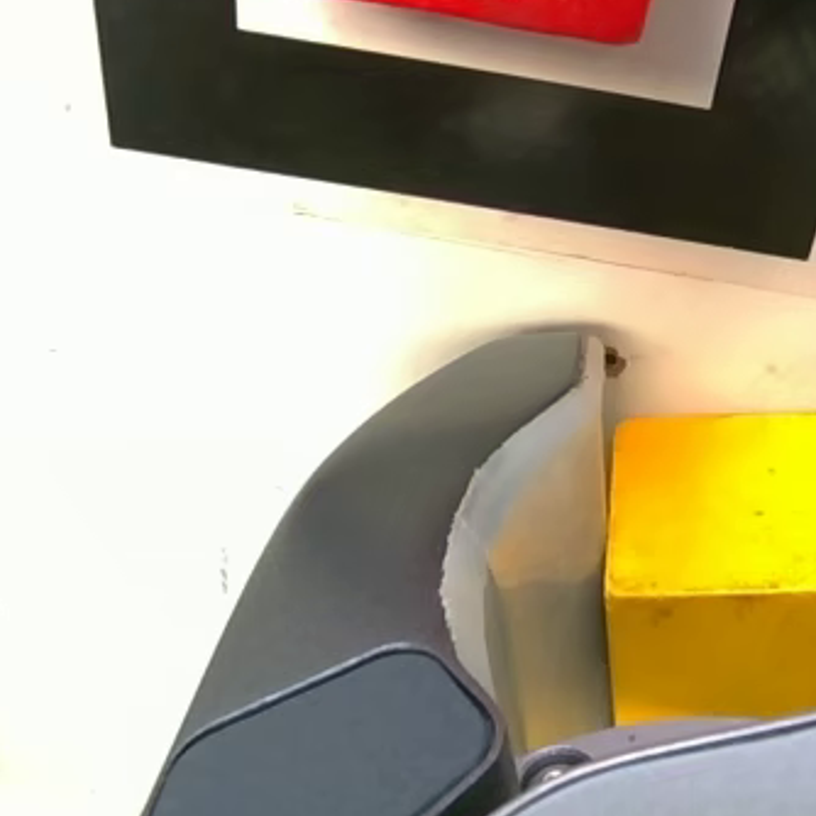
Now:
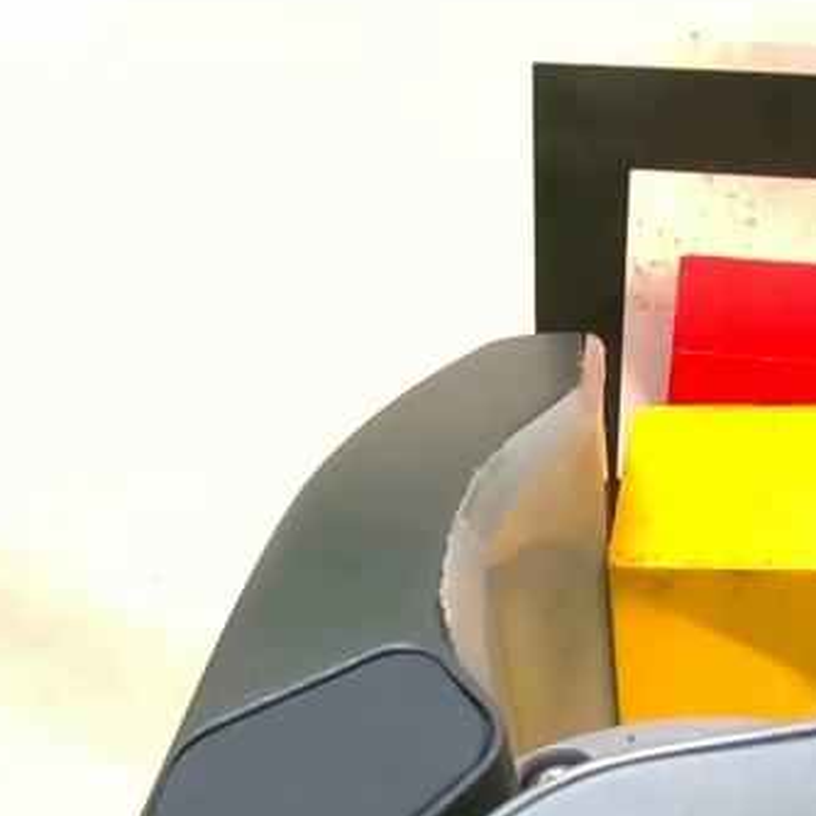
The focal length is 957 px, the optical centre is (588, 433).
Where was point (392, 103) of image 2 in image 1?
out of view
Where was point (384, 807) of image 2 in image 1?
on the gripper
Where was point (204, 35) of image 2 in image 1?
out of view
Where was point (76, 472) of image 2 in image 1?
out of view
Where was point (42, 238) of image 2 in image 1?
out of view
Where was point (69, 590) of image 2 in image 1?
out of view
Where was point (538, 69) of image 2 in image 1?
out of view
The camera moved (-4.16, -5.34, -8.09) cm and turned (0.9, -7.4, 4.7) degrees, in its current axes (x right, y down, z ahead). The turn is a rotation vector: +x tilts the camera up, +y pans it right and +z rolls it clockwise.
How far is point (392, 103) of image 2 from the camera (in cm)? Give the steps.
Match in image 1: out of view, so can't triangulate
Depth by eye ≈ 16.8 cm
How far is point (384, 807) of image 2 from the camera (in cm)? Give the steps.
Match in image 1: it moves with the camera, so can't triangulate
Depth by eye ≈ 6.4 cm
